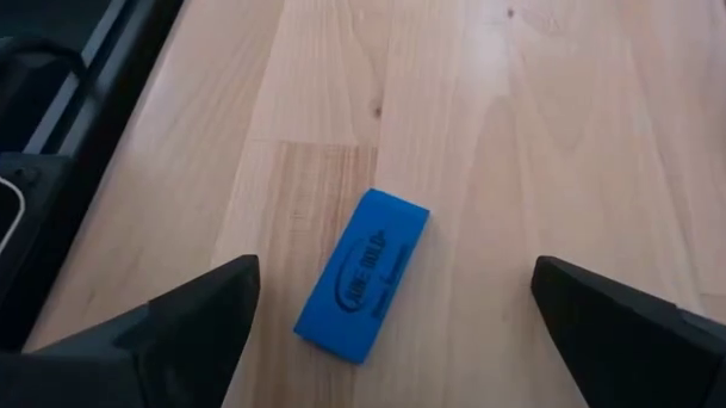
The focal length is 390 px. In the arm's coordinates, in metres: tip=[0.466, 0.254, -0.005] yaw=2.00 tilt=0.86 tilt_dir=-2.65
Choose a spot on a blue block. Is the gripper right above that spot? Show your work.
Blue block: at (363, 274)
Going straight down, the gripper lands at: (401, 279)
Offset right in the picture ≈ -0.010 m
Offset up in the picture ≈ -0.002 m
Picture right, in the arm's axes = (cos(yaw), sin(yaw)) = (cos(2.00), sin(2.00)) = (-0.416, 0.909)
Picture up, in the arm's axes = (-sin(yaw), cos(yaw)) = (-0.909, -0.416)
Move = offset right * picture right + offset up * picture up = -0.010 * (-0.416, 0.909) + (-0.002) * (-0.909, -0.416) = (0.006, -0.008) m
New position = tip + move = (0.466, 0.254) + (0.006, -0.008) = (0.472, 0.246) m
Distance to move = sqrt(0.006^2 + (-0.008)^2) = 0.010 m
Lined up (within 0.02 m)? 0.010 < 0.02, so yes
